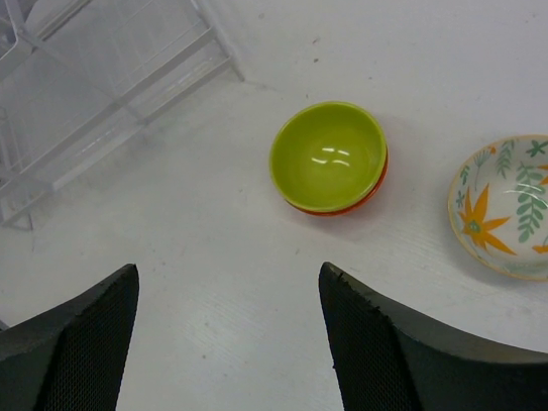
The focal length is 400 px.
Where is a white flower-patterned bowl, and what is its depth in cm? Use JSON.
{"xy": [498, 204], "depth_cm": 36.5}
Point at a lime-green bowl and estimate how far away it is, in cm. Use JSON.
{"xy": [329, 151], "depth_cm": 41.2}
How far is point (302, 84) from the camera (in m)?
0.477
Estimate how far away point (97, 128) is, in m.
0.586
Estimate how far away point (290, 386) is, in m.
0.408
